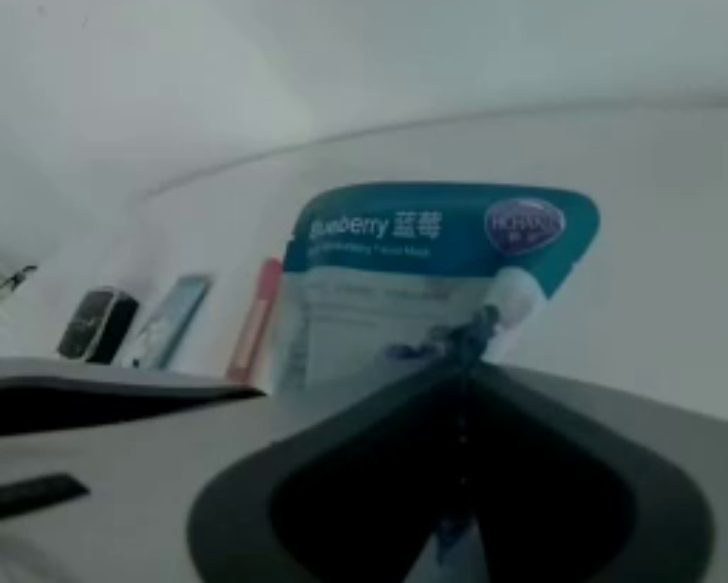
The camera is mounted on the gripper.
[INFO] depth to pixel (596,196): 0.181 m
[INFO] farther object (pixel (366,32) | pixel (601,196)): pixel (366,32)
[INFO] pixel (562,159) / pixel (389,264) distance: 0.128 m
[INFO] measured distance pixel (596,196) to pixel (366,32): 0.170 m
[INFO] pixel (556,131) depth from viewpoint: 0.209 m
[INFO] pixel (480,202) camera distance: 0.124 m
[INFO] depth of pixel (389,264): 0.138 m
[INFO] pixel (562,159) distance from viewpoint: 0.200 m
